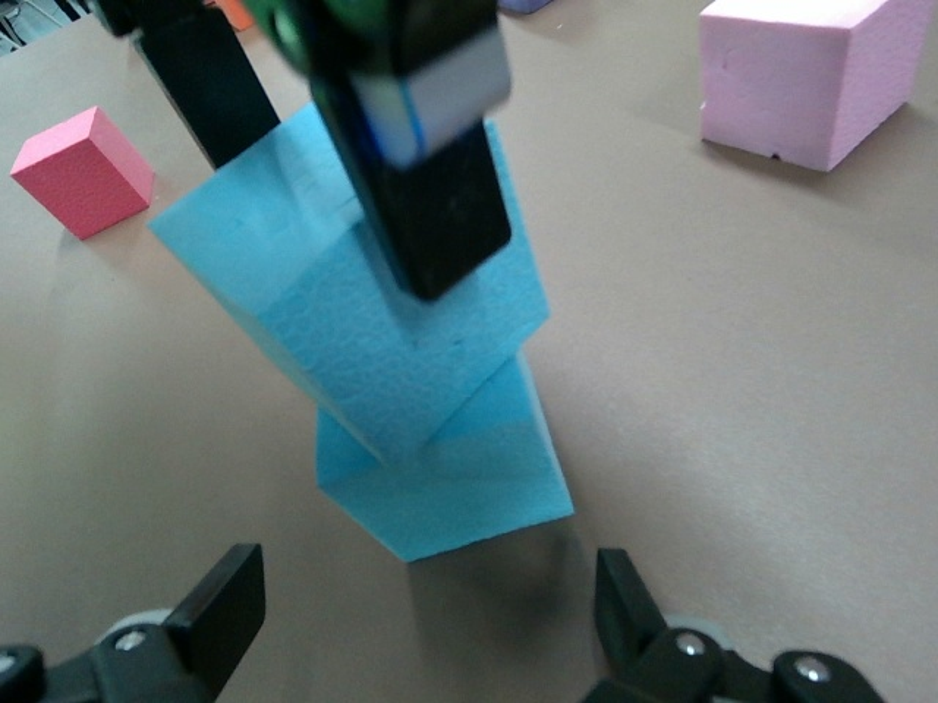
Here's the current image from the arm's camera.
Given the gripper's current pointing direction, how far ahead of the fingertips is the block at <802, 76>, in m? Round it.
0.08 metres.
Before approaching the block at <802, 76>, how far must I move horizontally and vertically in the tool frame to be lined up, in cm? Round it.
Right: 14 centimetres / up: 16 centimetres.
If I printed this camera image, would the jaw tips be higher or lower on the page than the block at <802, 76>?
Lower.
